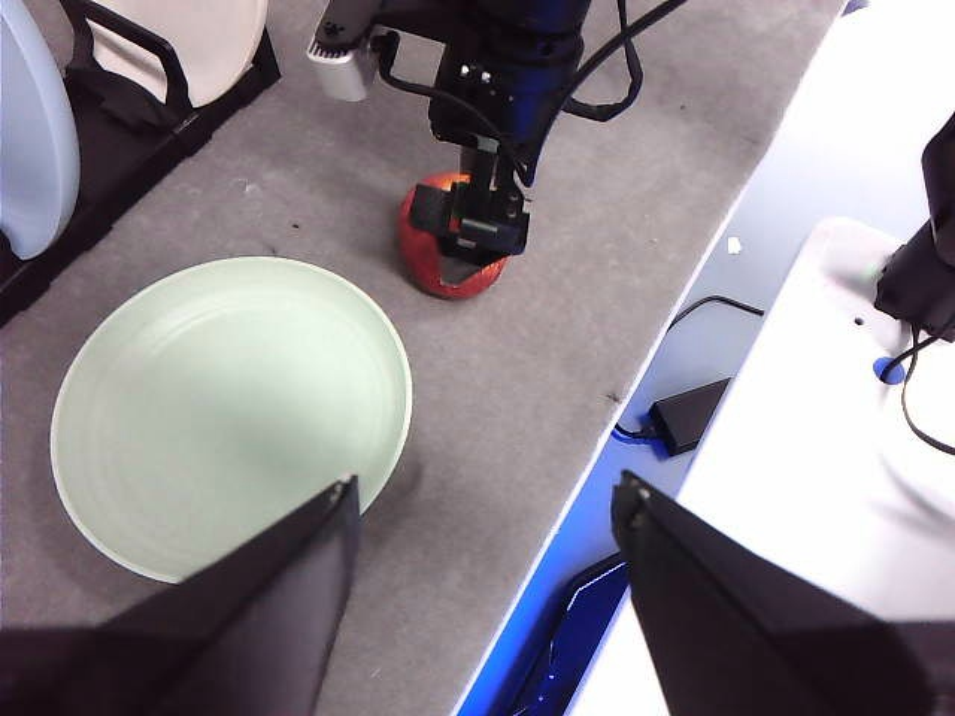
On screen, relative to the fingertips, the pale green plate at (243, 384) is higher.
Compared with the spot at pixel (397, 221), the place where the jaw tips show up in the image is lower.
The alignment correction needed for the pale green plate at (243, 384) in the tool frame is 15.0 centimeters to the left and 8.9 centimeters down.
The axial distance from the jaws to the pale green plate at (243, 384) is 27.0 centimeters.
